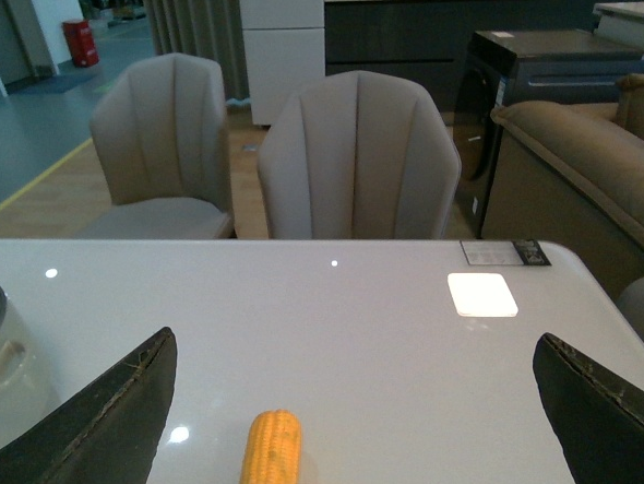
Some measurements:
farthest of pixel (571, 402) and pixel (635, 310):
Pixel (635, 310)
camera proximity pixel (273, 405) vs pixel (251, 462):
Pixel (251, 462)
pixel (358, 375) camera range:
53 cm
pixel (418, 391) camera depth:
51 cm
